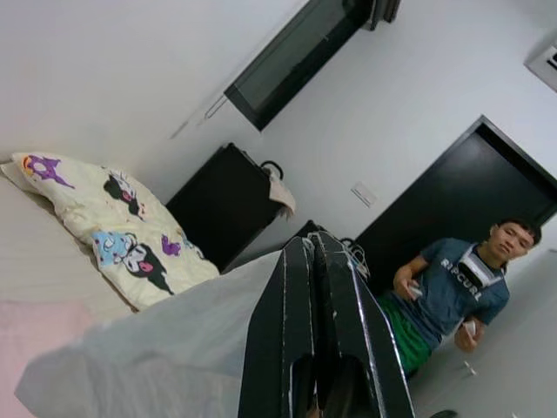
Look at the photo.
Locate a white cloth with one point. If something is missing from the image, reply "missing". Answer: [147, 347]
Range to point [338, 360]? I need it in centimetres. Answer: 6.7 centimetres
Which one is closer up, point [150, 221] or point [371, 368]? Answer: point [371, 368]
